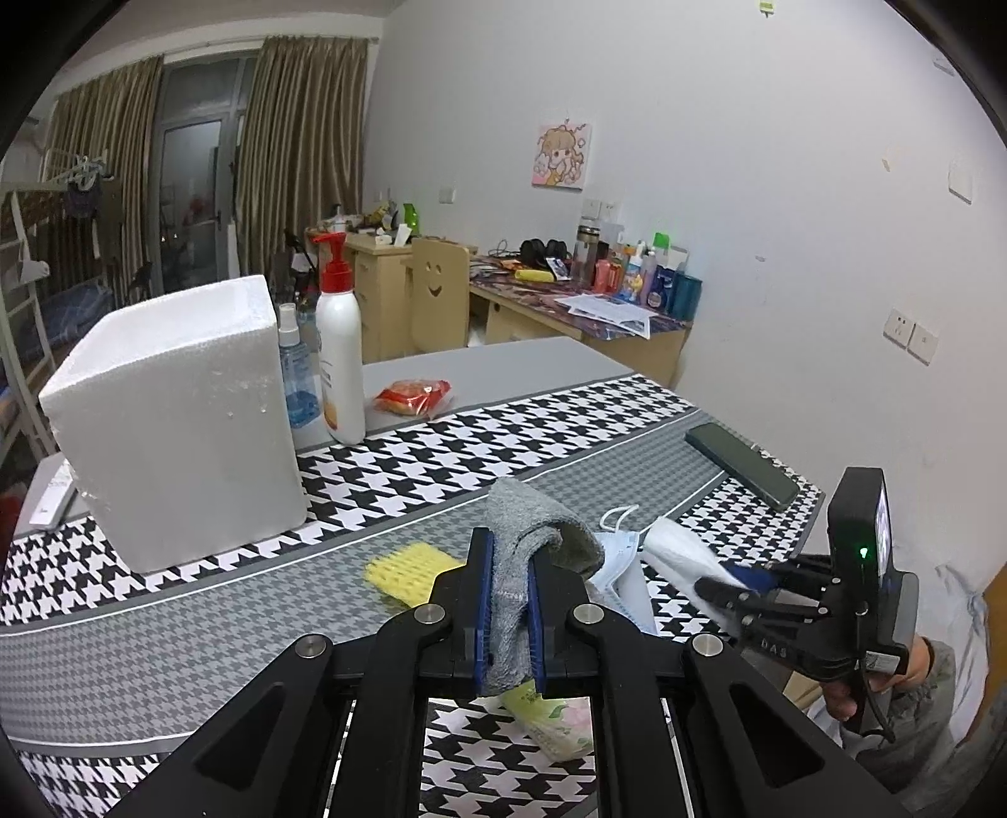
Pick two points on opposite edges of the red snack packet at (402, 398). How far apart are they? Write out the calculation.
Physical span: about 8.1 cm
Opposite edges: (374, 398), (445, 398)
Span in pixels = 445 - 374 = 71 px
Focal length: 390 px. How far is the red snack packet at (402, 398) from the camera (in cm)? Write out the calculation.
Distance = focal length * physical span / span in pixels = 390 * 8.1 / 71 = 44.5 cm
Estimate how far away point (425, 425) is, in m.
0.412
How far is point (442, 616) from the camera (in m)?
0.079
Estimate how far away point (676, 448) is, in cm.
44.4
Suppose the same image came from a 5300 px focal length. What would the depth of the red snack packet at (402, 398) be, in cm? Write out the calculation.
Distance = focal length * physical span / span in pixels = 5300 * 8.1 / 71 = 604.6 cm
